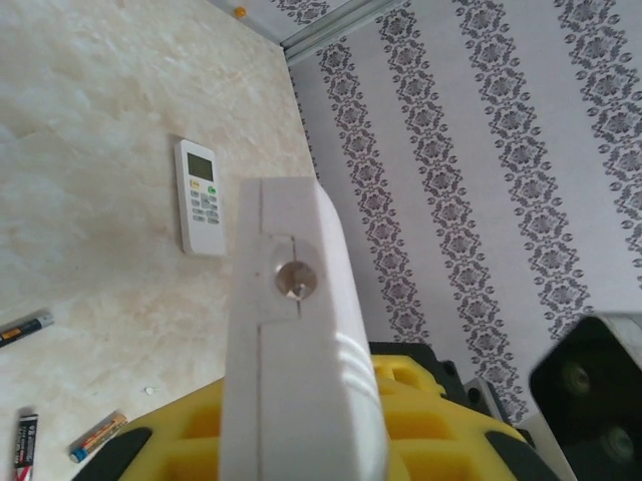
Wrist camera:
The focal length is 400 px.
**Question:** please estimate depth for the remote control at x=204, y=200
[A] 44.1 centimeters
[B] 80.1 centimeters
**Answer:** [A] 44.1 centimeters

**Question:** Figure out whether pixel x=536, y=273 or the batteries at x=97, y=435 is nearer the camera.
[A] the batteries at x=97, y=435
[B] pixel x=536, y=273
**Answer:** [A] the batteries at x=97, y=435

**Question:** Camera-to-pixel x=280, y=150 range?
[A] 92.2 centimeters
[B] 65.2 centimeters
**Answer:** [B] 65.2 centimeters

